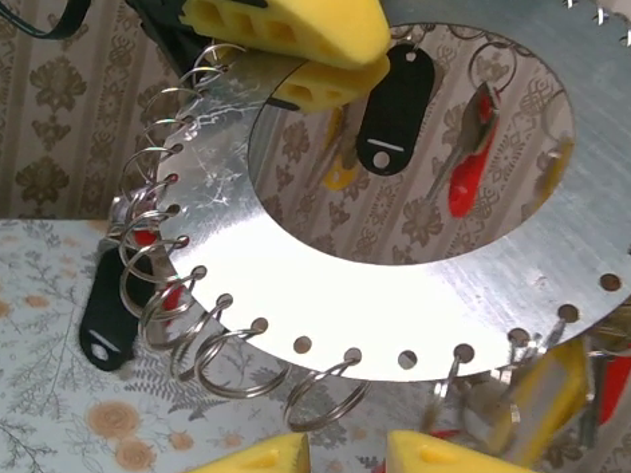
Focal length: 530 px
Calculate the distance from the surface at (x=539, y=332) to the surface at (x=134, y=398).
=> 42.4 centimetres
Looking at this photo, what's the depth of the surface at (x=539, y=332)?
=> 10.3 centimetres
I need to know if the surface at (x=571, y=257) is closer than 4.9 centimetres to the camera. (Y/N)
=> N
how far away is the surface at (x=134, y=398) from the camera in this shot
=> 45.6 centimetres
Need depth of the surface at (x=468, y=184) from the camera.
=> 18.5 centimetres
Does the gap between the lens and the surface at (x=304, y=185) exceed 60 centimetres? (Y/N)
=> Y
